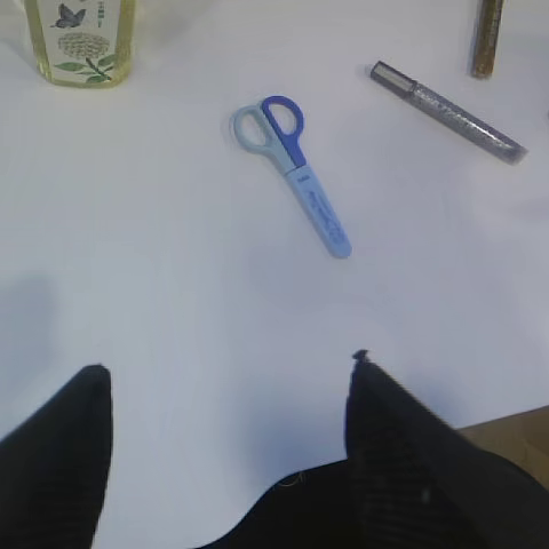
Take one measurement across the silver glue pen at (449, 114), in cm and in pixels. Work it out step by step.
Physical span ≈ 12.8 cm
Edge pixels: (373, 68), (520, 158)
Span in the image = √((520 - 373)² + (158 - 68)²) = 172 px
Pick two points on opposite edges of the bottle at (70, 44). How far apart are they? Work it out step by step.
Physical span ≈ 5.6 cm
Edge pixels: (33, 44), (130, 44)
Span in the image = 130 - 33 = 97 px
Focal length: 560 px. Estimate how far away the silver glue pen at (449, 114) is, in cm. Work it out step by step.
Depth = focal length · physical span / span in the image = 560 · 12.8 / 172 = 41.7 cm
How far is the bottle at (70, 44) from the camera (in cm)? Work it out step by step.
Depth = focal length · physical span / span in the image = 560 · 5.6 / 97 = 32.3 cm
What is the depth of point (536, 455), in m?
0.426
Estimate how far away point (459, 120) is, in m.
0.416
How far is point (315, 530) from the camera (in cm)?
34.0
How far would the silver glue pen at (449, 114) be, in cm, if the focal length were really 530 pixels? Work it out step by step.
Depth = focal length · physical span / span in the image = 530 · 12.8 / 172 = 39.4 cm
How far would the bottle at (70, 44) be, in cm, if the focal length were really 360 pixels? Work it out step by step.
Depth = focal length · physical span / span in the image = 360 · 5.6 / 97 = 20.8 cm
